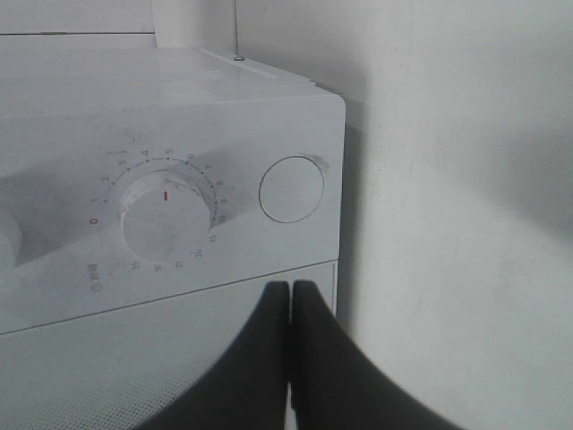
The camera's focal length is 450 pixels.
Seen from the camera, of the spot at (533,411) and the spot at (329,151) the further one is the spot at (329,151).
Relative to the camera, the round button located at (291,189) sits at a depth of 22.4cm.
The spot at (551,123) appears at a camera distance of 13.6cm.
